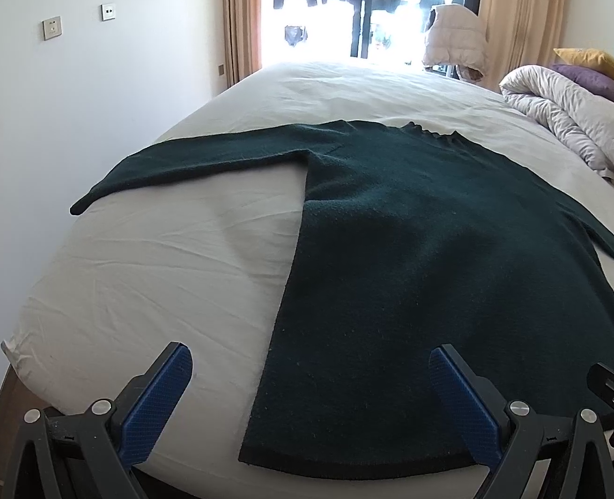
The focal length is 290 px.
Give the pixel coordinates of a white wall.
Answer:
[61,100]

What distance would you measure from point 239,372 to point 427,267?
0.573 ft

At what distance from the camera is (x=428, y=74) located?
3.952 ft

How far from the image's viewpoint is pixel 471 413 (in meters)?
0.069

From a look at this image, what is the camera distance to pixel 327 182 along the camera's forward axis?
1.064 ft

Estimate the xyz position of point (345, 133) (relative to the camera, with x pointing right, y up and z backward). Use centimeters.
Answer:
(6.3, 19.2, -45.0)

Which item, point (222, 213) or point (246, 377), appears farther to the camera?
point (222, 213)

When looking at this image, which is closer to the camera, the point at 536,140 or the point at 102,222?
the point at 102,222

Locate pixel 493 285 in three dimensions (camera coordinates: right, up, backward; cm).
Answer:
(16.7, -3.0, -22.1)

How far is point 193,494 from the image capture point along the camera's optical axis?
0.130 meters

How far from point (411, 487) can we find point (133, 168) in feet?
1.661

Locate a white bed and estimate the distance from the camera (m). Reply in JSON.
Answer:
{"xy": [168, 279], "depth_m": 0.237}

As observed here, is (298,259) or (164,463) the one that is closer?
(164,463)

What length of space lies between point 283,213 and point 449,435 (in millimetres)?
249

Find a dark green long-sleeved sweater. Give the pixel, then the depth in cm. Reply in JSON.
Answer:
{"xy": [436, 260], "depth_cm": 24.1}

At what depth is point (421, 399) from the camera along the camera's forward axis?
0.159 meters

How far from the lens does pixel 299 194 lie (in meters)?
0.322

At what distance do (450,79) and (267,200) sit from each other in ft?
4.776

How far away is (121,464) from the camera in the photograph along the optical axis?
0.140 feet

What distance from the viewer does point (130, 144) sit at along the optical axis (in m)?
1.154
